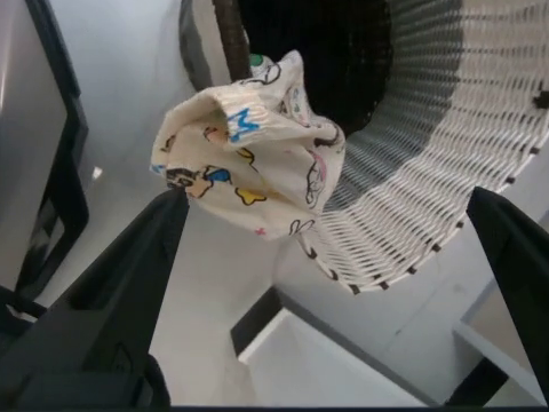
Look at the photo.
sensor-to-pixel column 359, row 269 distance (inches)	15.5
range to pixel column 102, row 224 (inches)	28.6
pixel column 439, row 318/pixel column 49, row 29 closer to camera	pixel column 49, row 29
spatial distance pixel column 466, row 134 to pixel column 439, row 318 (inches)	31.9
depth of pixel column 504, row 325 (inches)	40.1
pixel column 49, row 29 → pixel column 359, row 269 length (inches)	16.5
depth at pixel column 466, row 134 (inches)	17.5
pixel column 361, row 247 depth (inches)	16.9
